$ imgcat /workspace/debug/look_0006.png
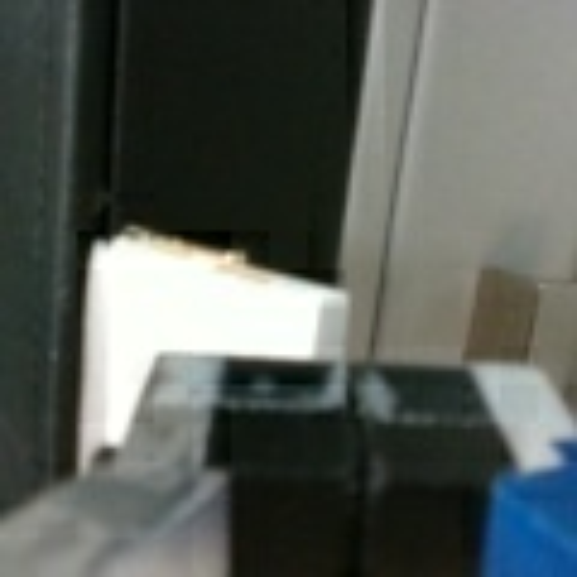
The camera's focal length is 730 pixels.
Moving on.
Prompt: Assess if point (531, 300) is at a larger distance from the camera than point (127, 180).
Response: Yes.

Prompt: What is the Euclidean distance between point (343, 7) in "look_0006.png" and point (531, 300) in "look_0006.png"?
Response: Roughly 5.7 cm.

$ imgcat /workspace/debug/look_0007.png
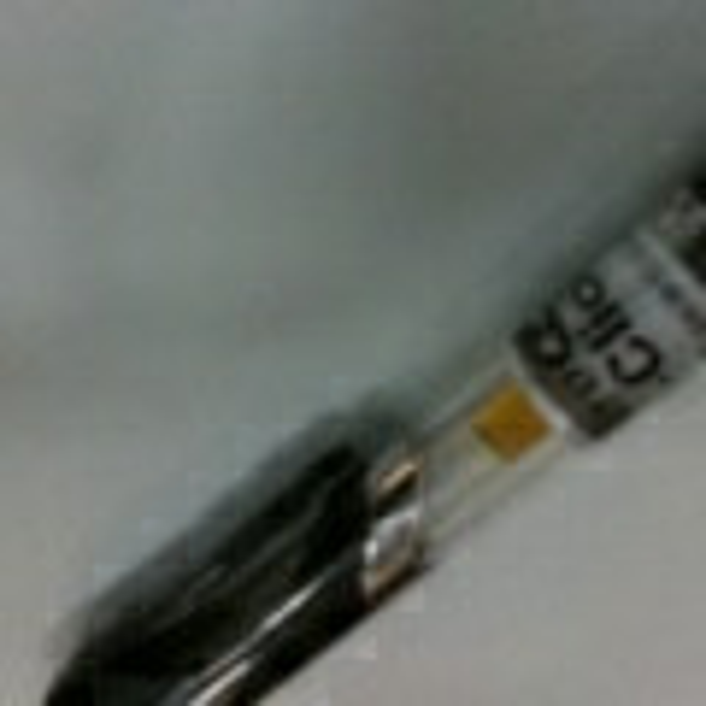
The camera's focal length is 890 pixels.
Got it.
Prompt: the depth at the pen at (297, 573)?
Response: Roughly 8.4 cm.

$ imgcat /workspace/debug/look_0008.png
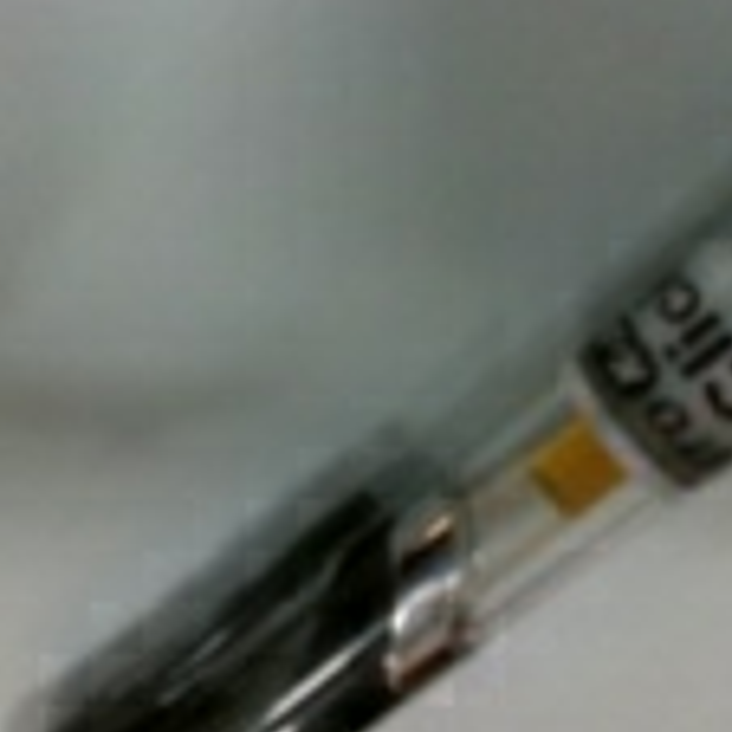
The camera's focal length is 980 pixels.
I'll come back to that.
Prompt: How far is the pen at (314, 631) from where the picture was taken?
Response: Roughly 7.3 cm.

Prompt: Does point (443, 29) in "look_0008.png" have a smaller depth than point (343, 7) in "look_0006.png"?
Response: Yes.

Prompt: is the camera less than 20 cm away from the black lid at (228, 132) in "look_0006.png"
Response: Yes.

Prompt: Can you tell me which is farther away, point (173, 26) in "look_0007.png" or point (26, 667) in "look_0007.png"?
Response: Point (26, 667) in "look_0007.png".

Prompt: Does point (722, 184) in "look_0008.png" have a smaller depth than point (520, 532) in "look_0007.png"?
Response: Yes.

